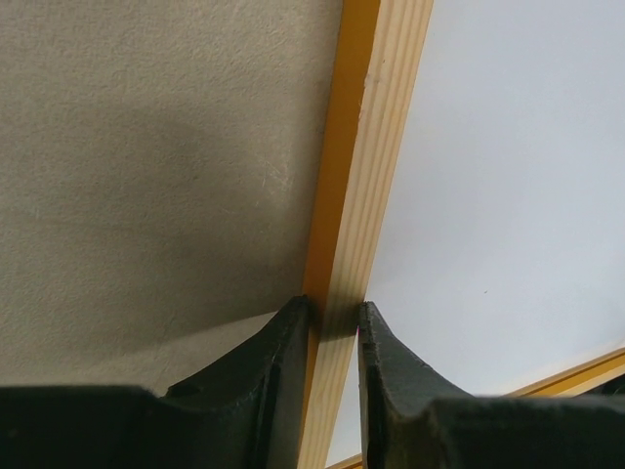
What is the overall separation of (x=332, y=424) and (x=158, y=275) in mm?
101

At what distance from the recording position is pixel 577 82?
0.155 m

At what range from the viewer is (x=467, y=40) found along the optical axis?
0.126 m

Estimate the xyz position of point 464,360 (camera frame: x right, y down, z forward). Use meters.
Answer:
(0.084, 0.070, 0.225)

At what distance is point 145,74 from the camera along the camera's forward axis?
101 mm

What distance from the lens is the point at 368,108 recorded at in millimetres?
113

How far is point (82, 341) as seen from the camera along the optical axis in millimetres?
129

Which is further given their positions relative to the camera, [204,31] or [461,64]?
[461,64]

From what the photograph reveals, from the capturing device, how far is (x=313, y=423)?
168mm

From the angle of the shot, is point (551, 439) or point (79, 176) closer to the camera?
point (551, 439)

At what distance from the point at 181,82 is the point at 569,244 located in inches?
8.11

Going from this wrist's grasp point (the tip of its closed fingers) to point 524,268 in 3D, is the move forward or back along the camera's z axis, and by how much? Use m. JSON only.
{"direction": "forward", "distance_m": 0.057}

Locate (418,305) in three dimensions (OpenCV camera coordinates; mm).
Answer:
(47, 32, 183)

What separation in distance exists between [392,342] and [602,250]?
0.202 metres

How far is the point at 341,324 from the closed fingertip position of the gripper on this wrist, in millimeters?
7

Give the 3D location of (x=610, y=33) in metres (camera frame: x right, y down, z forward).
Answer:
(0.114, -0.077, 0.149)

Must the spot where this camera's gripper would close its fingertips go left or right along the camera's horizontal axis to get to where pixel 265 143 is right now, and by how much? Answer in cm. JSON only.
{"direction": "left", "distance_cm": 2.1}

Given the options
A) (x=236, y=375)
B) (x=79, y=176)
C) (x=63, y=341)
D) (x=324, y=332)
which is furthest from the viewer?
(x=324, y=332)

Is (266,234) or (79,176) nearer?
(79,176)

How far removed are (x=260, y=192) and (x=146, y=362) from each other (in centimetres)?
6.8

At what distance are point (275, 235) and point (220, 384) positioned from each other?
6.6 centimetres

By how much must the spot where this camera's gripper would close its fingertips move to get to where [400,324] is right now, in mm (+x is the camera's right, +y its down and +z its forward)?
(32, 15, 36)

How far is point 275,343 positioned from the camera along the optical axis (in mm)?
100

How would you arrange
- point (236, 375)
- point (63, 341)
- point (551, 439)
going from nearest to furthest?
point (551, 439), point (236, 375), point (63, 341)

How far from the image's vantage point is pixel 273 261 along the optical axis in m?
0.142

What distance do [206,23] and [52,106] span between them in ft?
0.126

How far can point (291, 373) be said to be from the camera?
86mm
